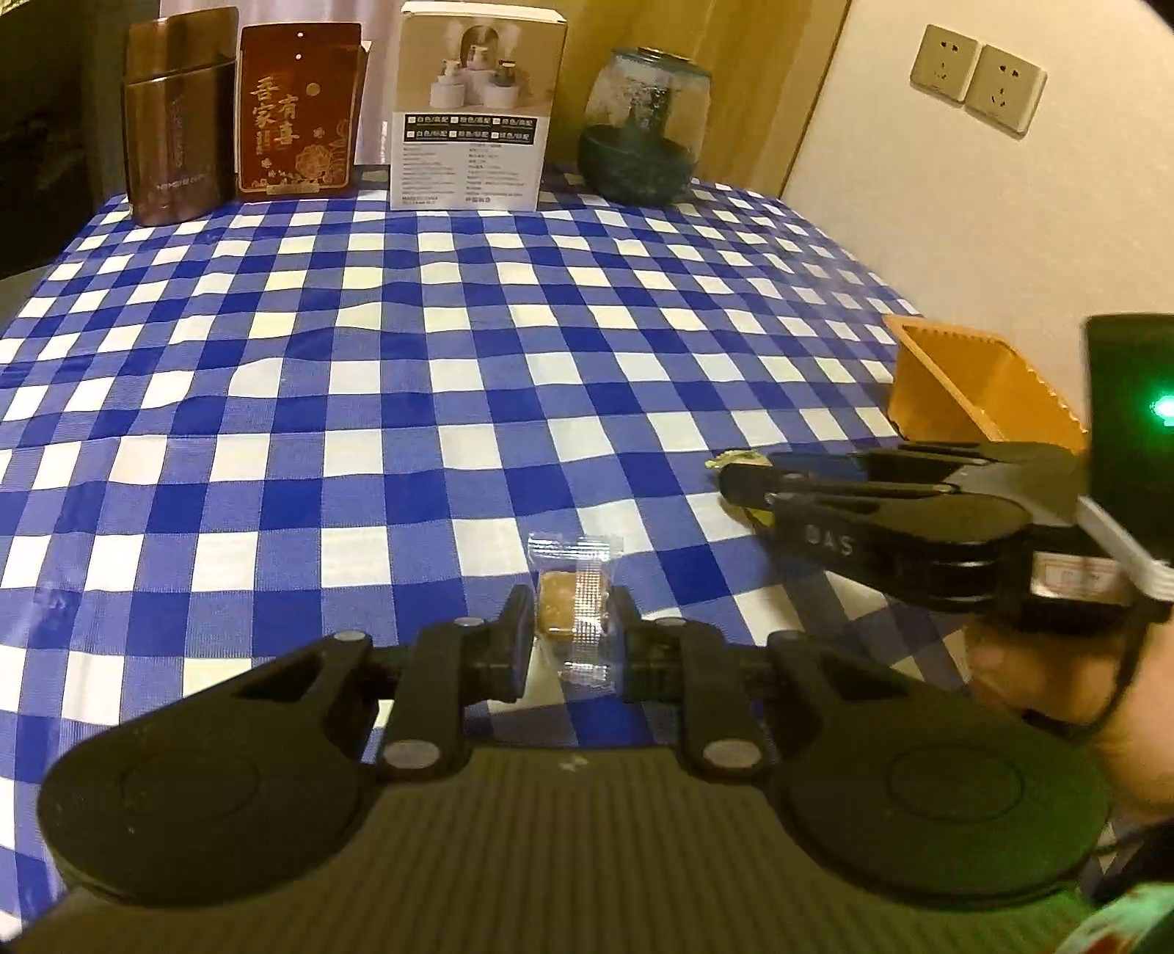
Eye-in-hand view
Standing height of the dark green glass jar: 153 millimeters
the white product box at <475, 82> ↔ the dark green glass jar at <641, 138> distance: 179 millimeters
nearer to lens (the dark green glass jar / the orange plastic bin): the orange plastic bin
